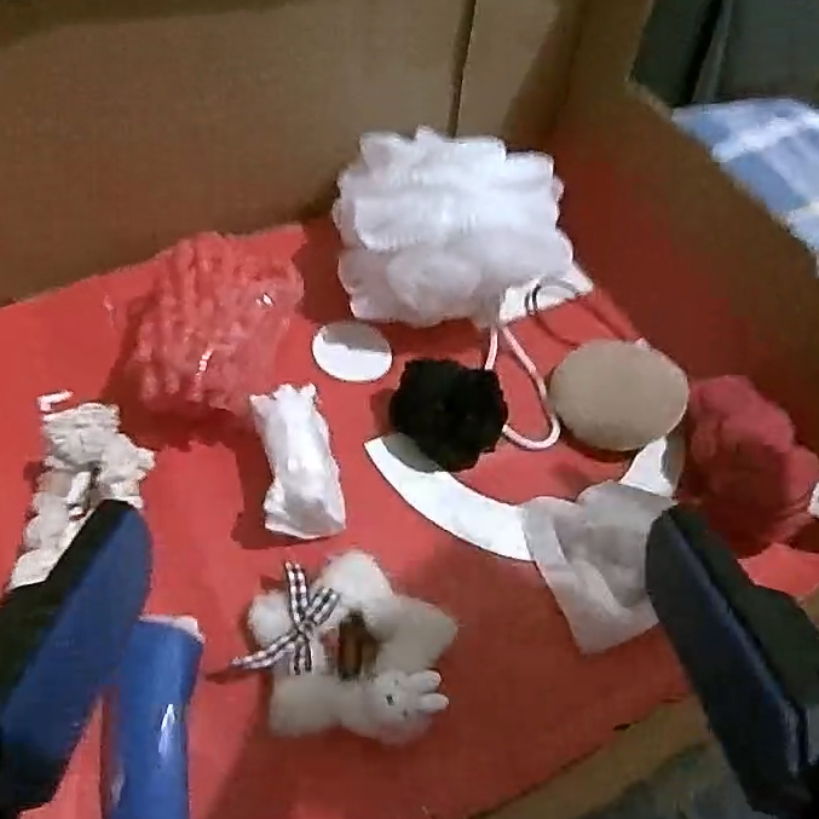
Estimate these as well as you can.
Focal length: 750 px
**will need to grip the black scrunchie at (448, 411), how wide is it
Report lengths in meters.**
Roughly 0.042 m.

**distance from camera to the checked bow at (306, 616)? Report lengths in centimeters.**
Roughly 20.9 cm.

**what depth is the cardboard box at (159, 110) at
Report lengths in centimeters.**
The depth is 26.9 cm.

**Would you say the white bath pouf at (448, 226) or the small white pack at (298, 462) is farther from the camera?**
The white bath pouf, by depth.

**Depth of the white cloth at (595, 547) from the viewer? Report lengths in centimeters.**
Maybe 24.2 cm.

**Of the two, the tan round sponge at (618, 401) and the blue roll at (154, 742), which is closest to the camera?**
The blue roll, it seems.

